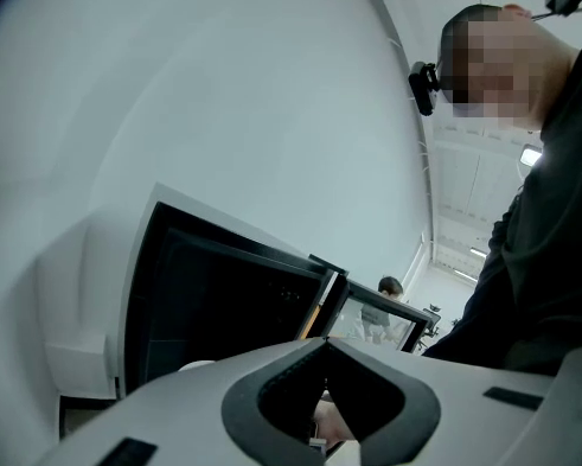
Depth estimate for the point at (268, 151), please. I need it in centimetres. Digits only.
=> 75.0
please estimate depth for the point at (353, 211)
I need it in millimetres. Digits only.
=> 1301
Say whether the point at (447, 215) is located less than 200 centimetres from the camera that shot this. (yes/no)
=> no
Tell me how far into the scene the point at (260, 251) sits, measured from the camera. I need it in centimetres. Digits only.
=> 28.2
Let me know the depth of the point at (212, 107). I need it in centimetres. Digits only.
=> 55.6
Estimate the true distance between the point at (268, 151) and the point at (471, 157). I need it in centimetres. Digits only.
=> 253.2
